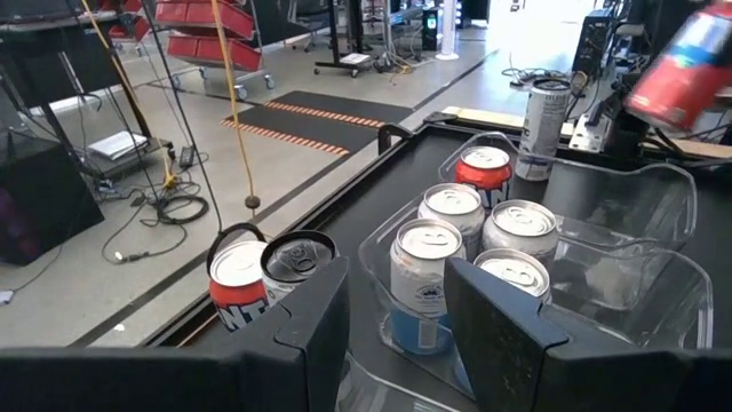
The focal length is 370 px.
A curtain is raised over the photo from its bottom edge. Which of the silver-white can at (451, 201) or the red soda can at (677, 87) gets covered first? The silver-white can
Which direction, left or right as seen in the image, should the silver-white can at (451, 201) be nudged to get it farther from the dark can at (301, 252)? Right
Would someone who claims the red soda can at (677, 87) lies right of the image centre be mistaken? No
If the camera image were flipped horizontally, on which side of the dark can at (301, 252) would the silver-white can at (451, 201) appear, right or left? Left
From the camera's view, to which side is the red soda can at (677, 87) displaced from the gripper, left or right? Right
